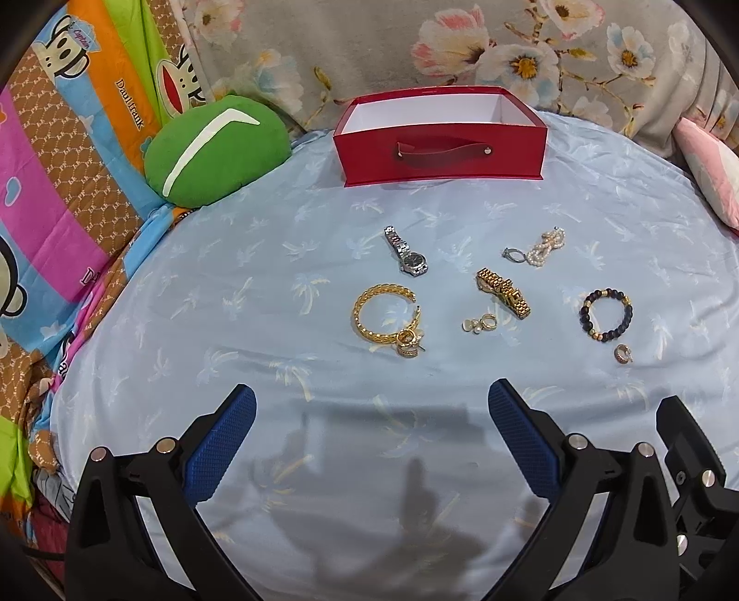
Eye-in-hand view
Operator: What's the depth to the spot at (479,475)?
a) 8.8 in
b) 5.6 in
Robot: b)
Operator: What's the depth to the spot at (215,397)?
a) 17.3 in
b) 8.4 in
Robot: b)
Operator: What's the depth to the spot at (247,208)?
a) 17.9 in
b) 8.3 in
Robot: a)
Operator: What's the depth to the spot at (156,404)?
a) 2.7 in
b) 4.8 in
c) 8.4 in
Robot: c)
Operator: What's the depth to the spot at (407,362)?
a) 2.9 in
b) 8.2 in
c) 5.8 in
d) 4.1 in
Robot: b)
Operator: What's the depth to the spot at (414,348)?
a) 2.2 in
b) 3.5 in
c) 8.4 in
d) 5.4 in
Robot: c)
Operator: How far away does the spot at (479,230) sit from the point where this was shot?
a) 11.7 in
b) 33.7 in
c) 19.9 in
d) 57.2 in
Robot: a)
